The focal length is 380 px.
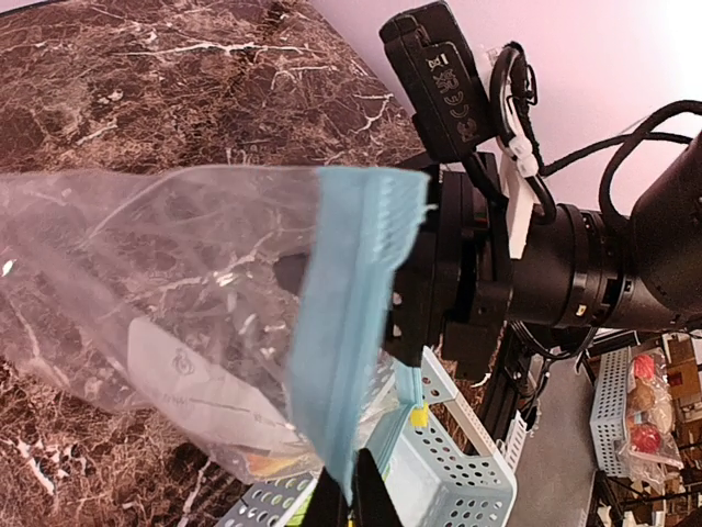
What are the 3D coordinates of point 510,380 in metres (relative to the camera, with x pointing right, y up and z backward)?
(0.252, -0.171, -0.505)

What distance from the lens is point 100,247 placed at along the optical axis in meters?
0.237

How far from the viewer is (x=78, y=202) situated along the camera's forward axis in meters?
0.235

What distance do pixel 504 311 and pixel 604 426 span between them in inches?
30.55

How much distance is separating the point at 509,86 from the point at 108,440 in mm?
284

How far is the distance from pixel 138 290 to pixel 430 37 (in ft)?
0.814

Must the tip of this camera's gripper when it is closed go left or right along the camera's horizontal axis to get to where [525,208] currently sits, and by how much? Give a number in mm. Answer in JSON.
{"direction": "right", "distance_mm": 68}

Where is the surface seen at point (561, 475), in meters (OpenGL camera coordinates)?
(0.400, -0.384, -0.531)

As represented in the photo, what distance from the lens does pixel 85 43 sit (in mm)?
275

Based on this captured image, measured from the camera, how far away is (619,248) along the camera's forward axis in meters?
0.132

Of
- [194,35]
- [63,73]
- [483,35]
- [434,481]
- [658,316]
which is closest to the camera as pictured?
[658,316]

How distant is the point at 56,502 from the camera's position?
15.6 centimetres

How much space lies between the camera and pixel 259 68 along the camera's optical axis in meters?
0.420

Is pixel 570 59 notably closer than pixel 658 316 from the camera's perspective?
No

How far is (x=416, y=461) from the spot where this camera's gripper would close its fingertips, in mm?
302

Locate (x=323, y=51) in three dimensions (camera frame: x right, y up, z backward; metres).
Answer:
(-0.029, 0.338, -0.530)

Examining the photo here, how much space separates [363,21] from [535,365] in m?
0.702

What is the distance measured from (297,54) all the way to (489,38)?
334mm

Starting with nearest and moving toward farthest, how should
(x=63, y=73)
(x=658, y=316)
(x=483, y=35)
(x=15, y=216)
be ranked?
1. (x=658, y=316)
2. (x=15, y=216)
3. (x=63, y=73)
4. (x=483, y=35)

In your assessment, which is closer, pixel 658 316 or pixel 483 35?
pixel 658 316

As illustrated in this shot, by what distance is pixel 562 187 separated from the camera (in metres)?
0.610

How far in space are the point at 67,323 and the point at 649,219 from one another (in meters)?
0.320

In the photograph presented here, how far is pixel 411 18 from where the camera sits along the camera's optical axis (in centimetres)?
9.5

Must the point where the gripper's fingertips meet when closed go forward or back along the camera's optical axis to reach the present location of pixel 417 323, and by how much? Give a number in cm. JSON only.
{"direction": "forward", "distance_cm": 4.8}

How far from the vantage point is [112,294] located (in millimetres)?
234

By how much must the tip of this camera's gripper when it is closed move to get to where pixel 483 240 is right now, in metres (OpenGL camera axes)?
(0.051, 0.063, -0.044)
